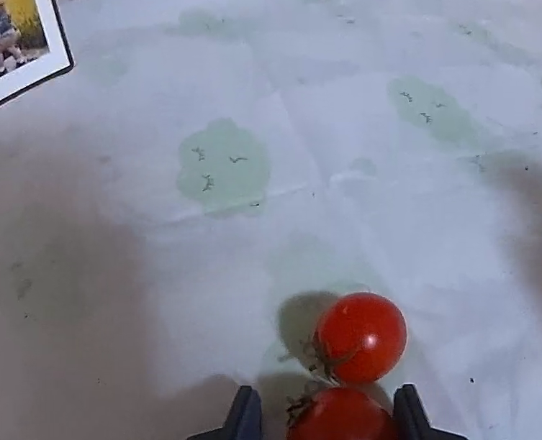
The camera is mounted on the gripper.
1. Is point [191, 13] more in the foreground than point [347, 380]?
No.
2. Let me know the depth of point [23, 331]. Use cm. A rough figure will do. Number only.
14
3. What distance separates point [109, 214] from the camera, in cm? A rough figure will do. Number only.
18
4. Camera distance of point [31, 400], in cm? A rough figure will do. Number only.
12
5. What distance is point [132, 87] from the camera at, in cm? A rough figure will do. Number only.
26
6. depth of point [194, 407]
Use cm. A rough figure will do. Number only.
12
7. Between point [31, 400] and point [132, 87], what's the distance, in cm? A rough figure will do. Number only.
20
